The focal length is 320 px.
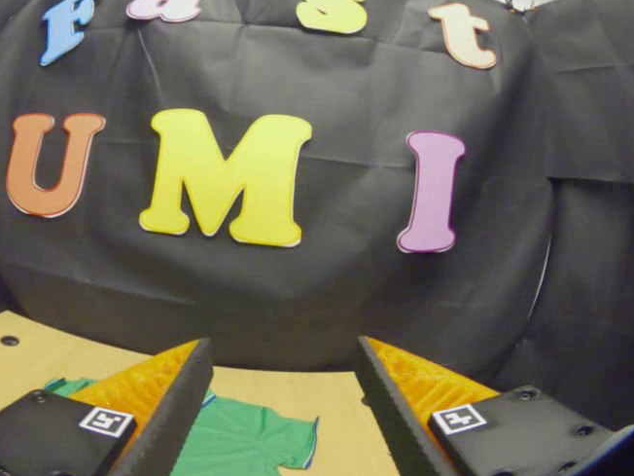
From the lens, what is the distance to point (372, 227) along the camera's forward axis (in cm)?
65.8

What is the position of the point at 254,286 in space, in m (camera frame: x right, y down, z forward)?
(-0.129, 0.118, 0.639)

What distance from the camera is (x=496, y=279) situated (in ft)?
2.33

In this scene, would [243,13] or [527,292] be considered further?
[527,292]

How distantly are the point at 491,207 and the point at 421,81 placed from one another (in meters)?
0.39

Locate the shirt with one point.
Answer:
[229,472]

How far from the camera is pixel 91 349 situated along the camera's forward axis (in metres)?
0.57

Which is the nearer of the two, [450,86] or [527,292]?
[450,86]

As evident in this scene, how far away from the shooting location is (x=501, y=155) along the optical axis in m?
0.68

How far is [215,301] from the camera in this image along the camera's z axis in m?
0.63

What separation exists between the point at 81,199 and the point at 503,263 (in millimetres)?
1048

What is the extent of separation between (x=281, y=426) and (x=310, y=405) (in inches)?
3.79

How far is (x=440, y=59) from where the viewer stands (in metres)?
0.65

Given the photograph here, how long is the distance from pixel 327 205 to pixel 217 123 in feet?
1.01

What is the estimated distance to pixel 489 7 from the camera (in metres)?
0.64

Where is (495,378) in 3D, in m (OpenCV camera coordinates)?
(0.553, 0.494, 0.743)

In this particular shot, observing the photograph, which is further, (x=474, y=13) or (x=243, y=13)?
(x=474, y=13)

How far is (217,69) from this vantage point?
57.8cm
